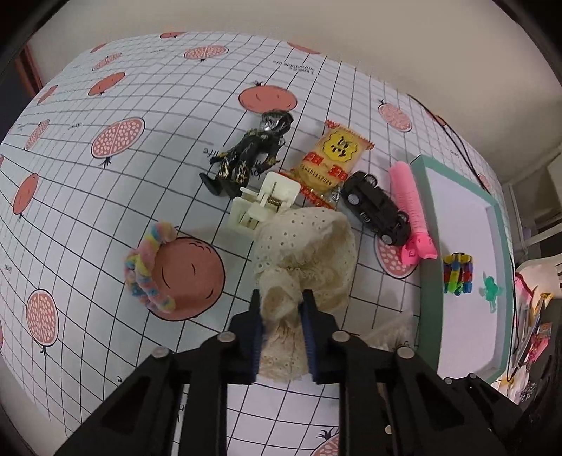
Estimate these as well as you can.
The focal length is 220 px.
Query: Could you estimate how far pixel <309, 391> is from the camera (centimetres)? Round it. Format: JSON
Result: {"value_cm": 14}
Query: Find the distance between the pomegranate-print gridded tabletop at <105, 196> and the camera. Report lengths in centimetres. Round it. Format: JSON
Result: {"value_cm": 15}
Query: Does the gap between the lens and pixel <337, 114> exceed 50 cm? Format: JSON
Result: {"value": false}
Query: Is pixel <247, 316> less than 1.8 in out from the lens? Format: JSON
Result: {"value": false}
